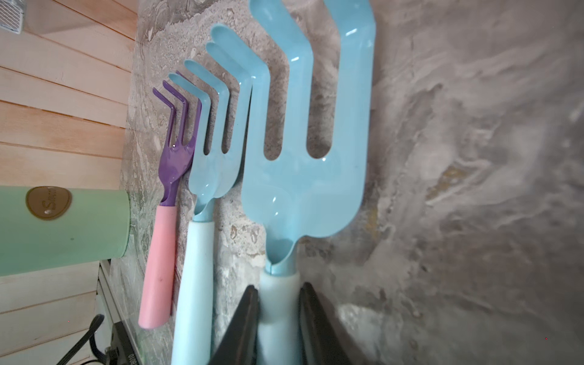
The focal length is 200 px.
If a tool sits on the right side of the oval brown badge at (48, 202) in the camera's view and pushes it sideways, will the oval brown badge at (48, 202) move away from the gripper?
Yes

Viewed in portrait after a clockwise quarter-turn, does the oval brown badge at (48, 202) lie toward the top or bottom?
Top

